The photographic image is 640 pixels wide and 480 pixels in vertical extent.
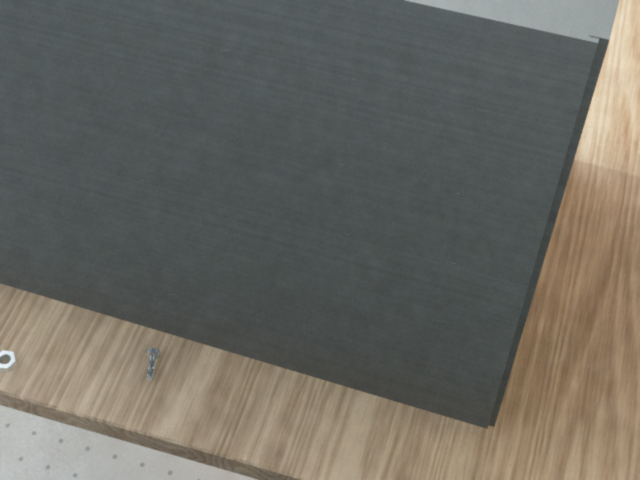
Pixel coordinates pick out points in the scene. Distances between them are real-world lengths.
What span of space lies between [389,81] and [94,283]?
40.5 cm

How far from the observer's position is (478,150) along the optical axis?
23.52 inches

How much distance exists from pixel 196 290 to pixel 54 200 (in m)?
0.132

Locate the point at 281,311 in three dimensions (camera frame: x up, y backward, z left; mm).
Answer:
(-56, -818, 30)

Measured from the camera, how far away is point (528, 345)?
35.64 inches

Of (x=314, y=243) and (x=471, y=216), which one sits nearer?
(x=471, y=216)

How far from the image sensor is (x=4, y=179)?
0.798 meters

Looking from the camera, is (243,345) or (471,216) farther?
(243,345)

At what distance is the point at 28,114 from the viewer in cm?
71.8

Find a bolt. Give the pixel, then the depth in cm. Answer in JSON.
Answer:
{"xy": [152, 356], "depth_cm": 89.2}

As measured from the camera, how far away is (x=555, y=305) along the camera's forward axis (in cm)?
92.9

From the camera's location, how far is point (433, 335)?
77.2 centimetres

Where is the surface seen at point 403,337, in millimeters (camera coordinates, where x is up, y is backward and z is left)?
(-74, -788, -63)

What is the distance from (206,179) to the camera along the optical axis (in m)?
0.709

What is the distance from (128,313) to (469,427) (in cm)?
30.9

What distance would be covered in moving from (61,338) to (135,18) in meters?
0.394

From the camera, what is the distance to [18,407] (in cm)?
89.7

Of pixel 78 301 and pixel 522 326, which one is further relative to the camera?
pixel 78 301
